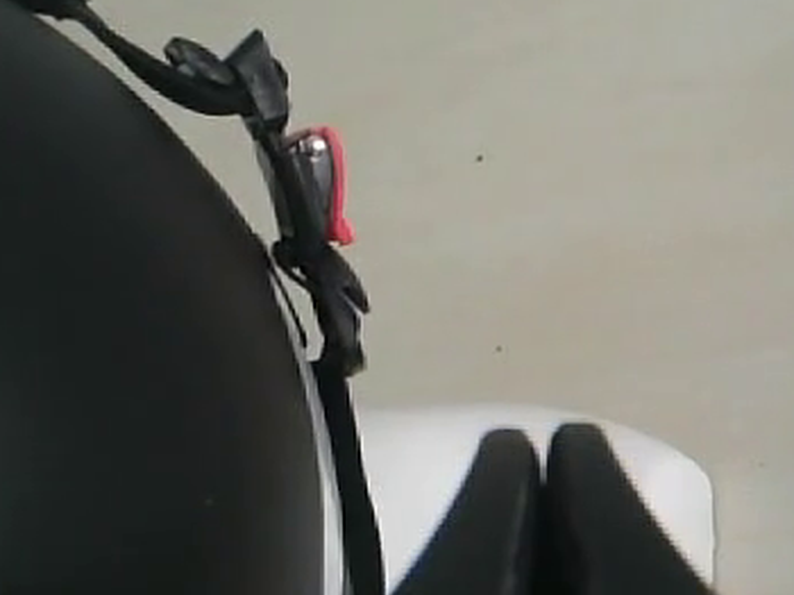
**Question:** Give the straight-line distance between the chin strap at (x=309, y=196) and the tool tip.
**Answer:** 12cm from the fingertips.

